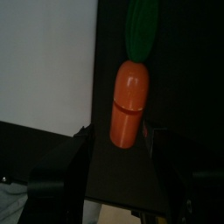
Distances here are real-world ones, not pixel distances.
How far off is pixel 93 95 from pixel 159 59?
0.08 meters

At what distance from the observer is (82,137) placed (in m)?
0.11

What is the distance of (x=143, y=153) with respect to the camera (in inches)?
7.57

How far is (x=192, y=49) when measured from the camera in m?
0.14

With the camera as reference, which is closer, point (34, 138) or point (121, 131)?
point (121, 131)

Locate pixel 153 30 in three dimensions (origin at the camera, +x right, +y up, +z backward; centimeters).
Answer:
(3.8, 5.7, -12.8)

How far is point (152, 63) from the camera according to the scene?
150 mm

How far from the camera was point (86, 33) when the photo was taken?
148 millimetres

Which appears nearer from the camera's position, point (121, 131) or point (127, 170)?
point (121, 131)

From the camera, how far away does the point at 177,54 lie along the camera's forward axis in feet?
0.47

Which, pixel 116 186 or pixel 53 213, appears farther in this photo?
pixel 116 186

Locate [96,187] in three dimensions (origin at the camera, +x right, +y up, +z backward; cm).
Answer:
(-2.7, -9.5, -22.8)

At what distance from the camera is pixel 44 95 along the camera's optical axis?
182mm

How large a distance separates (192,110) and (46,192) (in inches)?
6.44

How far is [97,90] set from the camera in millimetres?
169

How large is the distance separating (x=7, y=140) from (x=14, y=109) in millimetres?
52

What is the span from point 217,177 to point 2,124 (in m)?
0.27
